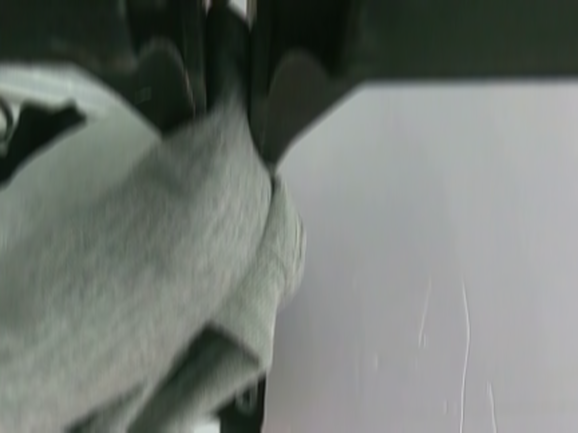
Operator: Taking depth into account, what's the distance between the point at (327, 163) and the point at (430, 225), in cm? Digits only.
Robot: 9.5
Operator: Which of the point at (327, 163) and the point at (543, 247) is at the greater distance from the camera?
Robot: point at (327, 163)
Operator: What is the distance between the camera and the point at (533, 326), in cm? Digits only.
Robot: 30.2
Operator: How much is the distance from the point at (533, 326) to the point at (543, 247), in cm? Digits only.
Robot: 4.4
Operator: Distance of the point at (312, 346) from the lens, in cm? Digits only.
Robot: 39.7
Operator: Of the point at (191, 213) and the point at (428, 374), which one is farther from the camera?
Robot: point at (428, 374)
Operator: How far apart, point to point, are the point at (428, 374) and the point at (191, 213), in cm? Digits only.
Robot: 28.9
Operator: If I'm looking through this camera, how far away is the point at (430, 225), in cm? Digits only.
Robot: 34.6
